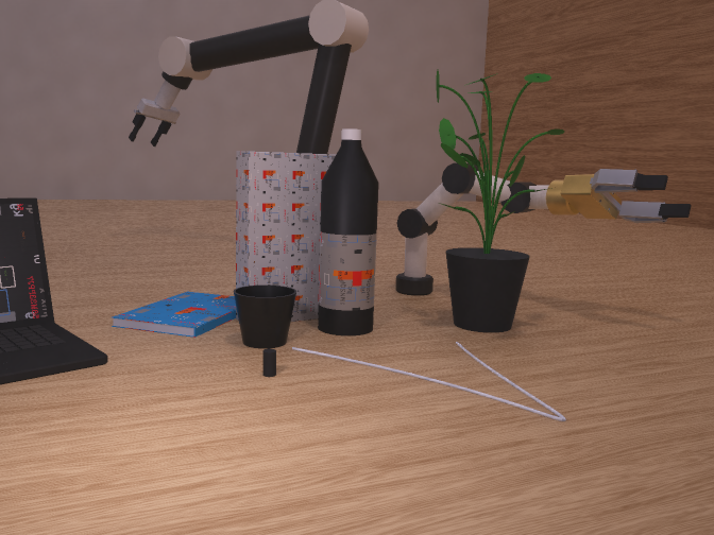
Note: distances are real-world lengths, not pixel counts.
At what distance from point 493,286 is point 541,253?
1050mm

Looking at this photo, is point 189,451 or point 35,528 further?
point 189,451

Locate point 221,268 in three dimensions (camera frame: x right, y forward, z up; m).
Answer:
(-0.326, 1.517, -0.001)

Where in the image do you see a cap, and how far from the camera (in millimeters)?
[269,363], 768 millimeters

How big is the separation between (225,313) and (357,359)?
0.271 metres

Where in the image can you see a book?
(181,314)

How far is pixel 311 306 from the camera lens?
105.1 centimetres

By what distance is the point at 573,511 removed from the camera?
496 millimetres

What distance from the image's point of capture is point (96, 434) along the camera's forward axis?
0.596 m

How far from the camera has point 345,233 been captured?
939 mm

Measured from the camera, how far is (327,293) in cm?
96.5

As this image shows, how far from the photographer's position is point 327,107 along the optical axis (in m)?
1.440

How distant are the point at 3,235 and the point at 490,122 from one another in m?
0.749

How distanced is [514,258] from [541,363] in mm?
194

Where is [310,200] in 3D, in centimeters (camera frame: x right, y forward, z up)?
(-7.4, 101.8, 10.9)

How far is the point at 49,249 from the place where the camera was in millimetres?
1703

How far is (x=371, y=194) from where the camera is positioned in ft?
3.097

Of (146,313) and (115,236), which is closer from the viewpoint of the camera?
(146,313)

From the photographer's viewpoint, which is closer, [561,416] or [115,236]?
[561,416]
